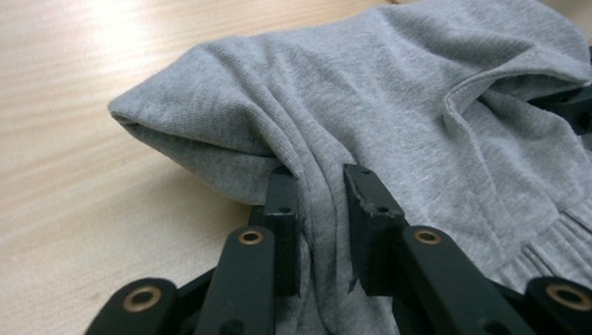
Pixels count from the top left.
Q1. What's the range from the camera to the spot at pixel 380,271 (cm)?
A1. 7.7 centimetres

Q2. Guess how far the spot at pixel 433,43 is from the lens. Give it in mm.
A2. 160 millimetres

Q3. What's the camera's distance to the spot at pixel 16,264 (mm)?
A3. 127 millimetres

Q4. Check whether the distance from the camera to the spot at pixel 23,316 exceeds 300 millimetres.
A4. no

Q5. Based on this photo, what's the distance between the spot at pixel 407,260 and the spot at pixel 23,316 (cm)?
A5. 14.6 centimetres

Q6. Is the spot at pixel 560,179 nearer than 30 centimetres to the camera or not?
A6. yes

